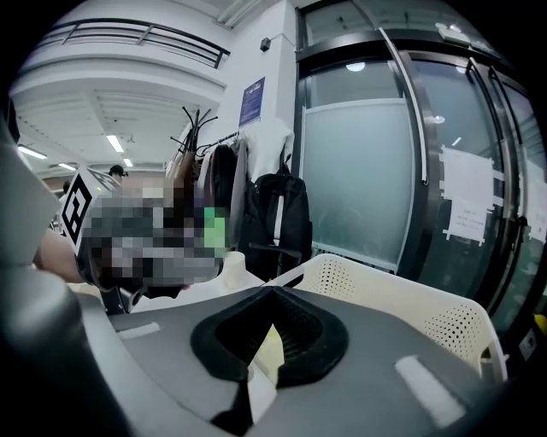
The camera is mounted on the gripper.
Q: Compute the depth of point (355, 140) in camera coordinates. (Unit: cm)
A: 78.2 cm
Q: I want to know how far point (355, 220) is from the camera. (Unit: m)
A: 0.869 m
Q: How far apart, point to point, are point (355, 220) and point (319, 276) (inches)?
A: 31.2 in
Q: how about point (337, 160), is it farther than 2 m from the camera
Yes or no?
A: no
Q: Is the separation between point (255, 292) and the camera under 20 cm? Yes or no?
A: yes
